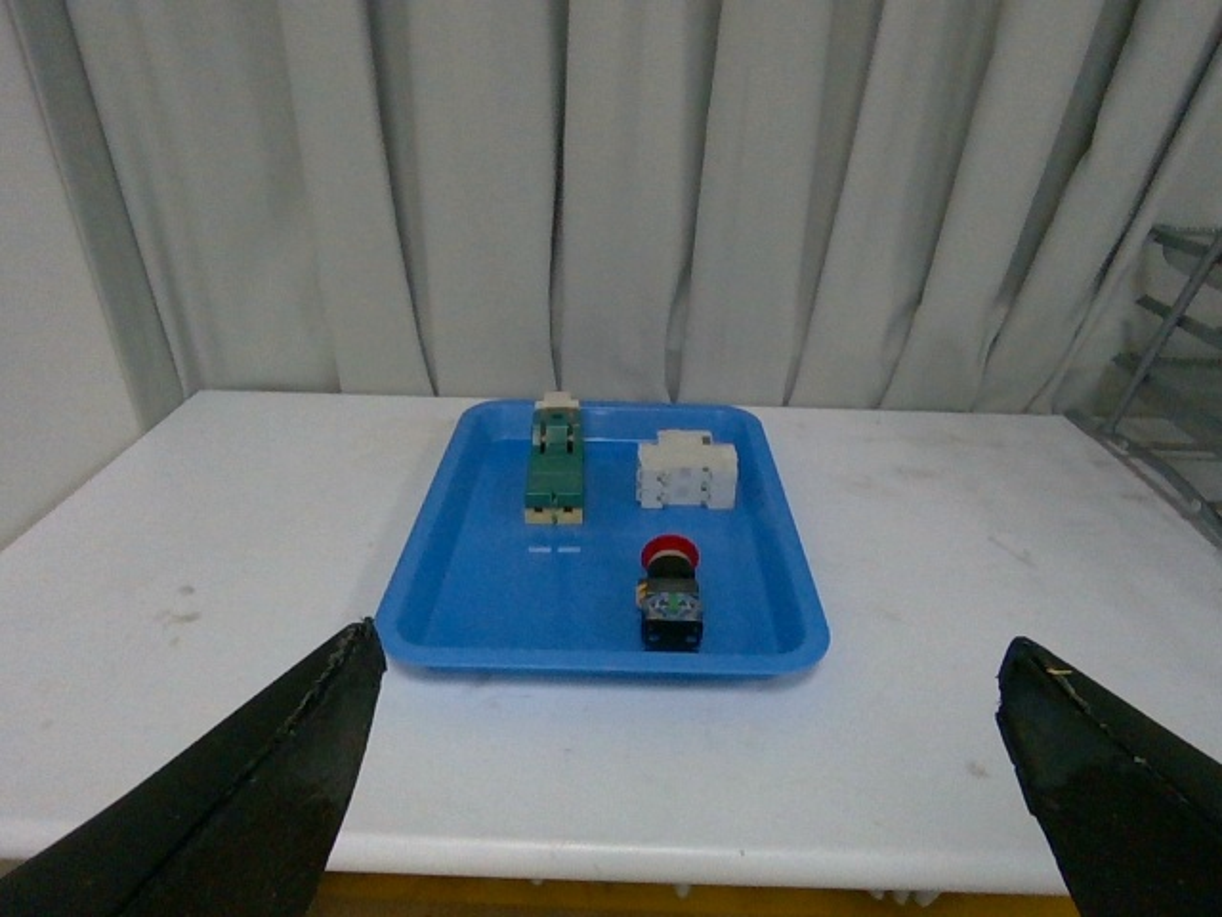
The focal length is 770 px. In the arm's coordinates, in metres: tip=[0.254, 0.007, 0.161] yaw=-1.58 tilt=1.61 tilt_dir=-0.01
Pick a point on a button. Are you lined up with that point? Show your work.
Button: pixel (671, 593)
Going straight down, the gripper lands: below the picture
Gap right in the picture ~ 0.032 m
Gap up in the picture ~ 0.295 m
Picture right, in the arm's axes = (cos(yaw), sin(yaw)) = (cos(-1.58), sin(-1.58)) = (-0.009, -1.000)
Picture up, in the arm's axes = (-sin(yaw), cos(yaw)) = (1.000, -0.009)
Move = gap right * picture right + gap up * picture up = 0.032 * (-0.009, -1.000) + 0.295 * (1.000, -0.009) = (0.295, -0.035) m
Target = tip + move = (0.254, 0.007) + (0.295, -0.035) = (0.549, -0.028) m
Distance to move = sqrt(0.295**2 + (-0.035)**2) = 0.297 m
Lined up (within 0.02 m)? 0.297 >= 0.02, so no
